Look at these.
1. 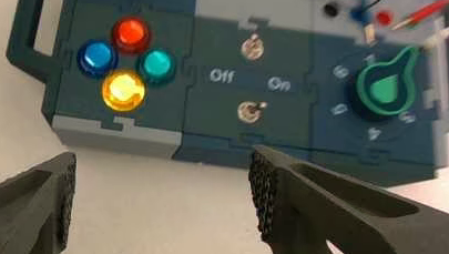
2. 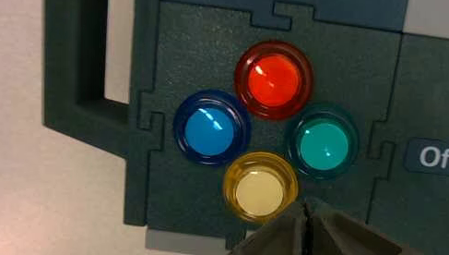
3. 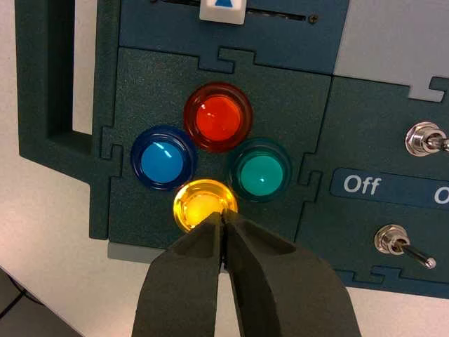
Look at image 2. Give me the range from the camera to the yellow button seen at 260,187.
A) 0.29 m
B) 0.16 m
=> B
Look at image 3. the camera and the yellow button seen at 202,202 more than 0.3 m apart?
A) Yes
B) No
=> B
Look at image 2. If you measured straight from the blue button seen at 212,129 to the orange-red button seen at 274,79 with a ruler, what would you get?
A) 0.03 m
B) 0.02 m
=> A
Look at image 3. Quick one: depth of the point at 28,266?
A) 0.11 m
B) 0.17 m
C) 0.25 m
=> C
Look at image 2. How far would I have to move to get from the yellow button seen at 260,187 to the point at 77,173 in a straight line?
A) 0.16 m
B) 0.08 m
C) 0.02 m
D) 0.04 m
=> A
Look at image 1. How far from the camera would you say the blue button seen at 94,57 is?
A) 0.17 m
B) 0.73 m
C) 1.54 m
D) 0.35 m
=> D
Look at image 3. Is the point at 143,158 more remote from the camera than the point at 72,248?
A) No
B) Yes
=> A
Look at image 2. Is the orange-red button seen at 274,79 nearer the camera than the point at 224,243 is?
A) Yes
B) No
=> A
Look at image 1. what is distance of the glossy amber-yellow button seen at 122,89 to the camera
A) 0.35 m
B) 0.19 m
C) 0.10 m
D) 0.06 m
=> A
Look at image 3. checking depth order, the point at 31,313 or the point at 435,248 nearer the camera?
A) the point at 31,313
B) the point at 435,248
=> B
